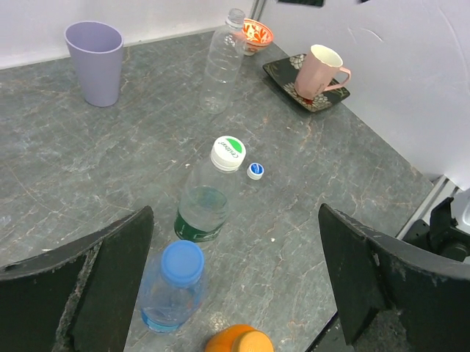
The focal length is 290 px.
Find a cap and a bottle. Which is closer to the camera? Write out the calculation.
Cap: at (181, 264), depth ≈ 20.9 cm
Bottle: at (228, 44), depth ≈ 49.7 cm
Compare the depths: 20.9 < 49.7
Closer to the camera: cap
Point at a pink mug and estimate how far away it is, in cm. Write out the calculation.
Location: (322, 64)
Edges: (312, 98), (335, 52)
Apparent size = √((335 − 312)² + (98 − 52)²) = 51 px
True size ≈ 11.9 cm
Depth = focal length × true size / apparent size = 290 × 11.9 / 51 = 67.7 cm
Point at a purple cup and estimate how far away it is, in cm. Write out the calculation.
Location: (95, 44)
Edges: (75, 70), (122, 54)
Apparent size = √((122 − 75)² + (70 − 54)²) = 50 px
True size ≈ 8.3 cm
Depth = focal length × true size / apparent size = 290 × 8.3 / 50 = 48.1 cm
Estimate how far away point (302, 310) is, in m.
0.44
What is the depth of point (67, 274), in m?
0.07
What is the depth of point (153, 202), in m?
0.47
